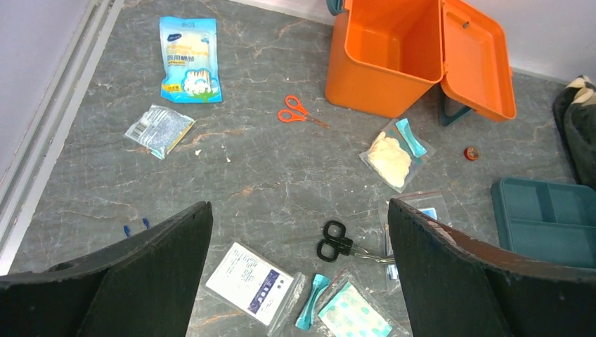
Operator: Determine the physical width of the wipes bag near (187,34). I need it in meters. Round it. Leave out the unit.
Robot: 0.08
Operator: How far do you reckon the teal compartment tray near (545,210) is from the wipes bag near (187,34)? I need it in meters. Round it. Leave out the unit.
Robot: 0.72
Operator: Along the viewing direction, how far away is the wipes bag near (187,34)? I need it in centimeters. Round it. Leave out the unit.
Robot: 52
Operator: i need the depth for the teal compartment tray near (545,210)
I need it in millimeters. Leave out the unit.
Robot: 556
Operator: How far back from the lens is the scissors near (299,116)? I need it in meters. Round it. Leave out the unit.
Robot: 0.52
